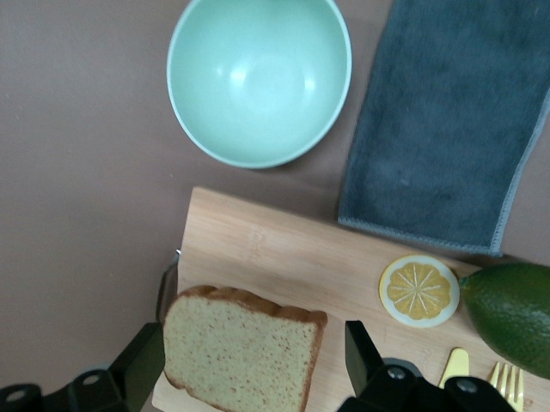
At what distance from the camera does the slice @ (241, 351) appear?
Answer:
Roughly 0.290 m.
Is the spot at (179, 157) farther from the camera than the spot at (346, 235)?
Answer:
yes
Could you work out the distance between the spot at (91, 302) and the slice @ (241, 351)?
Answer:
0.185 m or so.
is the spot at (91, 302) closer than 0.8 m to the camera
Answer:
yes
